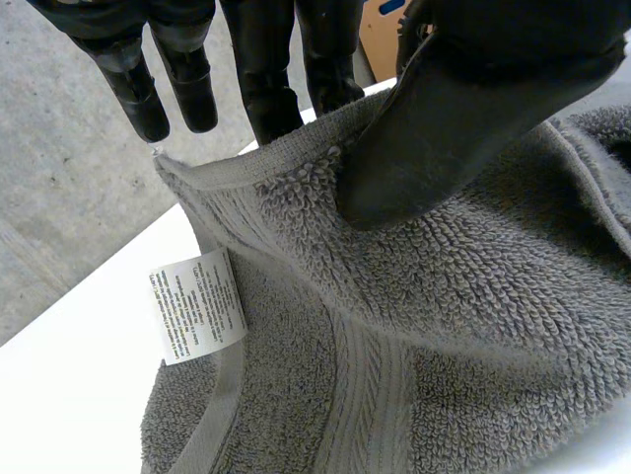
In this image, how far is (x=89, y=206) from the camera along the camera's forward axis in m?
0.65

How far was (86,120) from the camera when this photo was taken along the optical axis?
0.65m

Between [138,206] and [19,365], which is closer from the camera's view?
[19,365]

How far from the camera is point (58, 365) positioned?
401 millimetres

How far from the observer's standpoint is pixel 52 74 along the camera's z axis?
2.031 ft

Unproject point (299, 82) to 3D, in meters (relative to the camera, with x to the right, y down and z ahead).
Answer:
(-0.049, -0.446, 1.091)

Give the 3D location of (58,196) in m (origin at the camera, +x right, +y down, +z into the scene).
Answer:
(-0.413, -0.071, 0.614)

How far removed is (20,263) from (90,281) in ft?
0.32

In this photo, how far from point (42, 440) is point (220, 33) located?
2.856ft

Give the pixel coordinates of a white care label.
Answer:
(197,318)

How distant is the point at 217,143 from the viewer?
86.4 cm

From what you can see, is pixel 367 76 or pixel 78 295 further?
pixel 367 76

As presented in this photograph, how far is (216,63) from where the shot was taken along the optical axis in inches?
34.45

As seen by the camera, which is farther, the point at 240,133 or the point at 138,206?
the point at 240,133

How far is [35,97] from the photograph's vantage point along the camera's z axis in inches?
23.53

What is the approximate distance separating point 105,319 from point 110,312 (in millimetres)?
12

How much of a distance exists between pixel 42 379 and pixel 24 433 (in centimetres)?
8.0

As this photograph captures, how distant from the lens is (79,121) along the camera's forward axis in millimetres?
644
